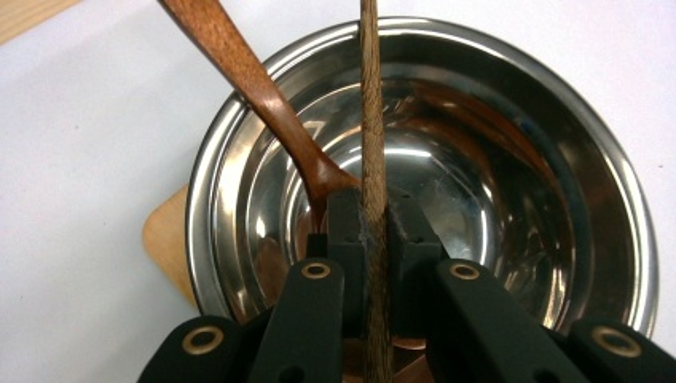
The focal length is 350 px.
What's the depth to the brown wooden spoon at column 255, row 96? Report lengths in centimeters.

10.0 centimeters

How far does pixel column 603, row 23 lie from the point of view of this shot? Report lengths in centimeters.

19.8 centimeters

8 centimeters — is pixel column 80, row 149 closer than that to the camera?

no

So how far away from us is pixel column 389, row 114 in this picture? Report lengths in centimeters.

14.4 centimeters

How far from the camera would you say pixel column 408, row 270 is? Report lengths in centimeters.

7.6 centimeters

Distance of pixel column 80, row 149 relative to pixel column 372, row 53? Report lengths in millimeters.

131 millimeters

